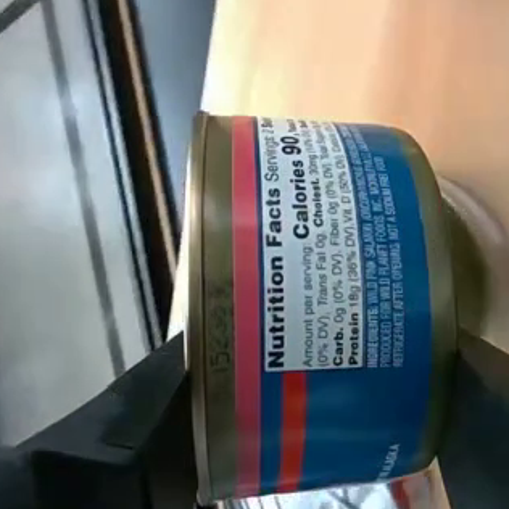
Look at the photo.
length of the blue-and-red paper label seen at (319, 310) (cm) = 6
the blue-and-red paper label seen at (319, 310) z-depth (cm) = 8
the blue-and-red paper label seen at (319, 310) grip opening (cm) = 3
